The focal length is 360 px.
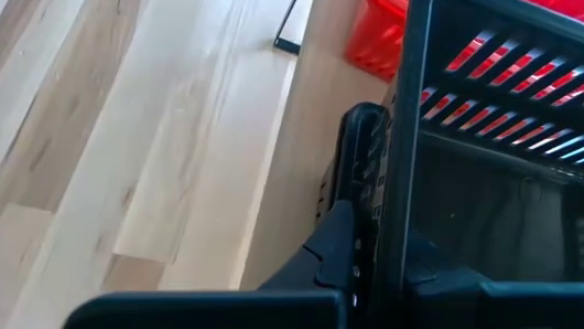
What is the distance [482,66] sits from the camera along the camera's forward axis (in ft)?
0.41

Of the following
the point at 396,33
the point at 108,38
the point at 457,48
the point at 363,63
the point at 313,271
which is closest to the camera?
the point at 313,271

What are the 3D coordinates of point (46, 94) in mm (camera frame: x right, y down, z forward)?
(-186, -54, 286)

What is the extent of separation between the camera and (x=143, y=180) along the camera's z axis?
0.967 ft

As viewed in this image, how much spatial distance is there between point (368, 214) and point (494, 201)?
0.359 ft

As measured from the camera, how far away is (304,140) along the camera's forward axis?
0.18m

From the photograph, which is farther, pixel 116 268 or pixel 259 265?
pixel 116 268

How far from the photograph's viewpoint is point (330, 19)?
0.664ft

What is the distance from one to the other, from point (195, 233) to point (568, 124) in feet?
0.86

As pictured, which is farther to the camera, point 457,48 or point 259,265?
point 259,265

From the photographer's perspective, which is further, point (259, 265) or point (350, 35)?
point (350, 35)

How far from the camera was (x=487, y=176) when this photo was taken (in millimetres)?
169

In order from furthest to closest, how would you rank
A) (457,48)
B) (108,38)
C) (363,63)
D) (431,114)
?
1. (108,38)
2. (363,63)
3. (431,114)
4. (457,48)

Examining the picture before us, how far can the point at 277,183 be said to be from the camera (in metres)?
0.17

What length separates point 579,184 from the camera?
0.18 meters

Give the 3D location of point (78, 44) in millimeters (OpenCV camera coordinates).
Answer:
(-172, -97, 300)

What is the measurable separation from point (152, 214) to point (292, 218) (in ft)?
0.54

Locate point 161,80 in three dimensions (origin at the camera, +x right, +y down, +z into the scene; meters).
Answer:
(-0.111, -0.072, 0.315)

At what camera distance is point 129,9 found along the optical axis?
319 mm

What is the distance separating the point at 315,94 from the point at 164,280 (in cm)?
19.3

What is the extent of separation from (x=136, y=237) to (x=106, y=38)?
16.7cm

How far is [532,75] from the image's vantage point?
0.12m

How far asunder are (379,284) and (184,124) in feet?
0.89
